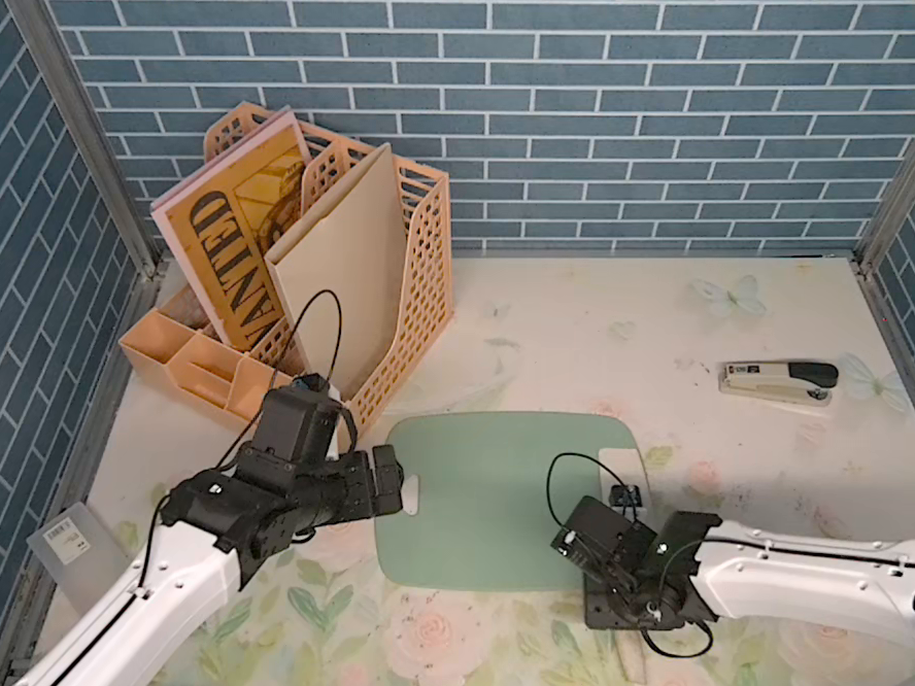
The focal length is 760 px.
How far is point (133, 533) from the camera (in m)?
0.930
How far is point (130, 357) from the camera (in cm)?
101.3
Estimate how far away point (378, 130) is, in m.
1.086
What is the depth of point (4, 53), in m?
0.909
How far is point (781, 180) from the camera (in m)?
1.168
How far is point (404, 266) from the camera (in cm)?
94.4
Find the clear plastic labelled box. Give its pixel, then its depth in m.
(64, 546), 0.893 m
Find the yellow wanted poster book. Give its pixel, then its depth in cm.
(221, 219), 92.4 cm
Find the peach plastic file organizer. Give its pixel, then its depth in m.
(244, 119), 1.048 m
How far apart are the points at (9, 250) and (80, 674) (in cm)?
63.4
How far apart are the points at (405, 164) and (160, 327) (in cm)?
41.3
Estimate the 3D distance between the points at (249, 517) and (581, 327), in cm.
68.8
